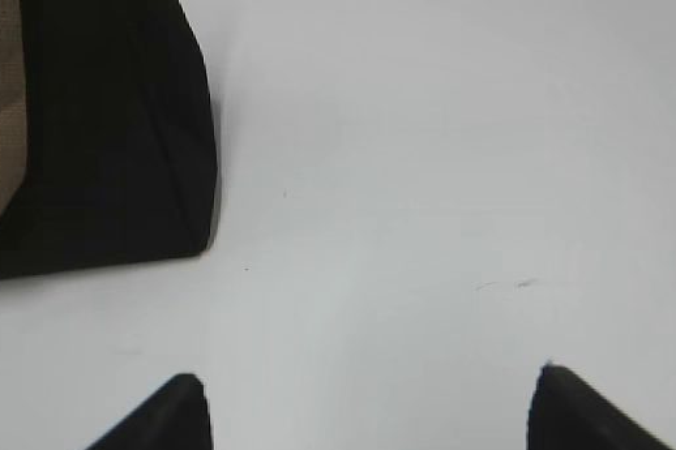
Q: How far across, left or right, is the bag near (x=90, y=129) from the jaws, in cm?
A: left: 13.9 centimeters
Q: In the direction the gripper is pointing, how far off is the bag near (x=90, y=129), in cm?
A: approx. 23.6 centimeters
